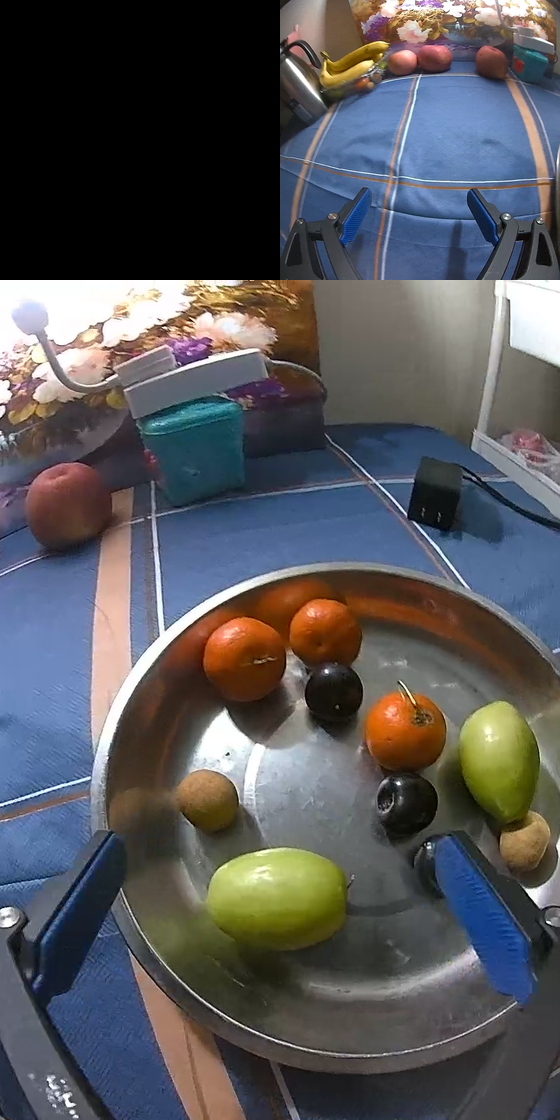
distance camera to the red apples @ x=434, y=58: 25 cm
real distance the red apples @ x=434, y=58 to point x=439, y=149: 20 cm
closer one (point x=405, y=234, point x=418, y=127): point x=405, y=234
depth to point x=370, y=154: 19 cm
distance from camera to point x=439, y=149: 17 cm
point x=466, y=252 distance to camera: 10 cm
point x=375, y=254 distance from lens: 11 cm
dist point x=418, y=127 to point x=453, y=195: 11 cm
